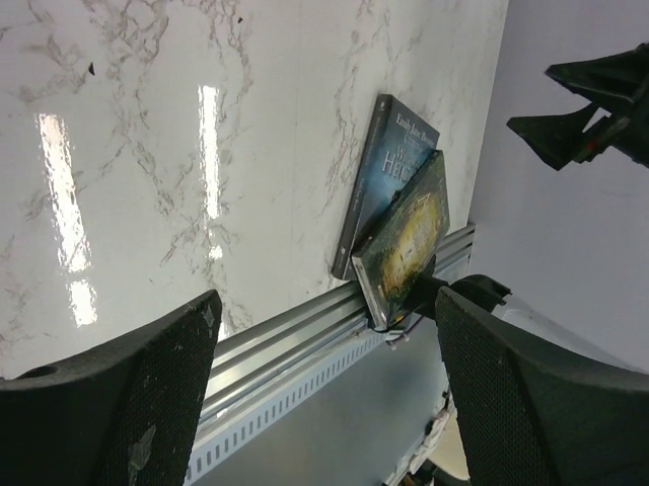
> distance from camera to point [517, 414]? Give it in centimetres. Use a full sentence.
The camera is separated from point [517, 414] by 8.4cm.
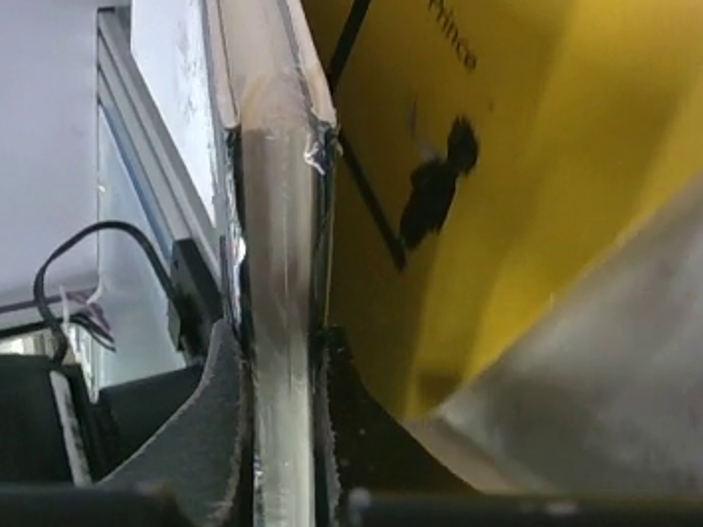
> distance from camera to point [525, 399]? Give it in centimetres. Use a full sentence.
The camera is separated from point [525, 399] by 19.3cm.
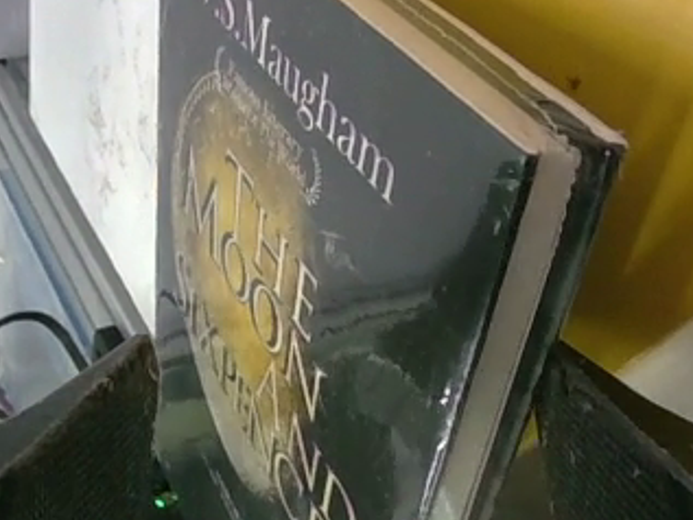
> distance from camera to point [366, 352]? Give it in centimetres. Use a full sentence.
The camera is separated from point [366, 352] by 15.0cm.
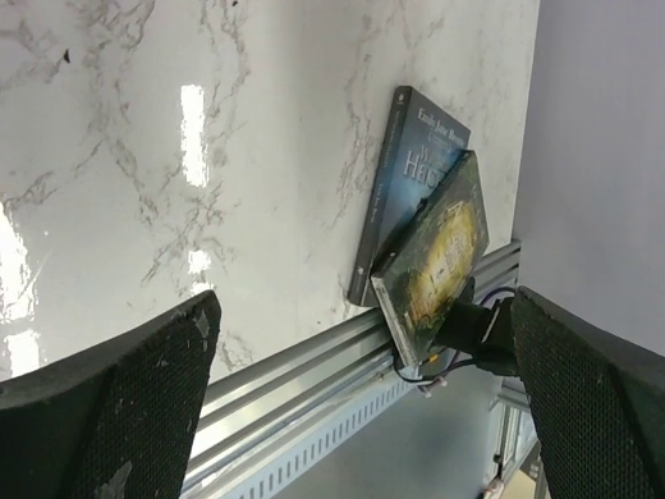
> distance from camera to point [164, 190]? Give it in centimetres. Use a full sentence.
The camera is separated from point [164, 190] by 32.2cm.
